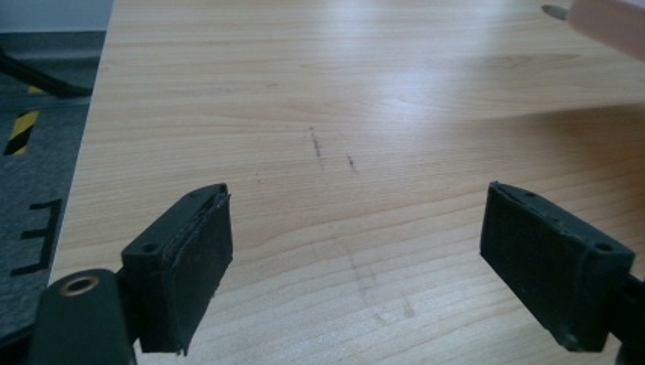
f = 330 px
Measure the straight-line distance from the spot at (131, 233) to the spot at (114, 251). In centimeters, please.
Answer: About 1.4 centimeters
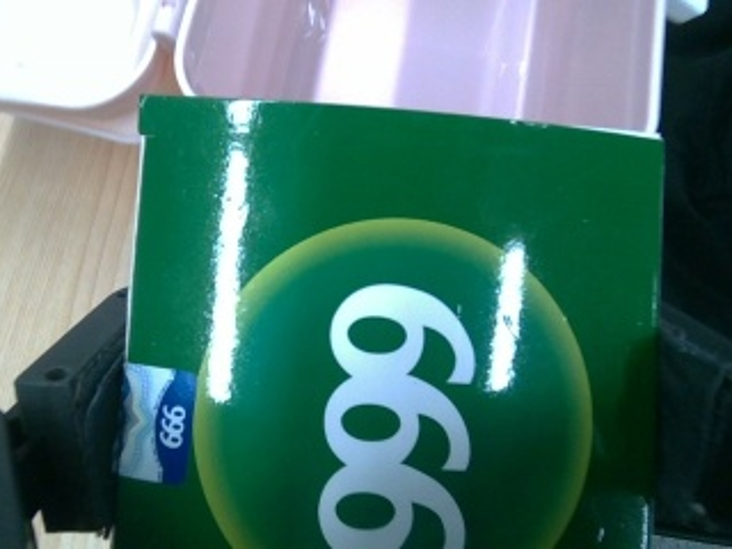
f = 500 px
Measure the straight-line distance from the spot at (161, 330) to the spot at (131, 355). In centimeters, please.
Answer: About 0.6 centimeters
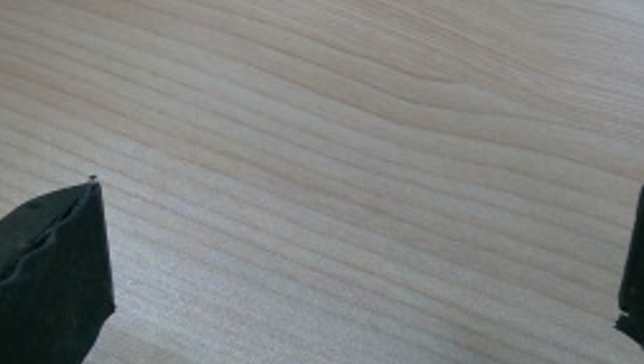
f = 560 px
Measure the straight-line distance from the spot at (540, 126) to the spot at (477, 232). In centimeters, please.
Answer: About 4.5 centimeters
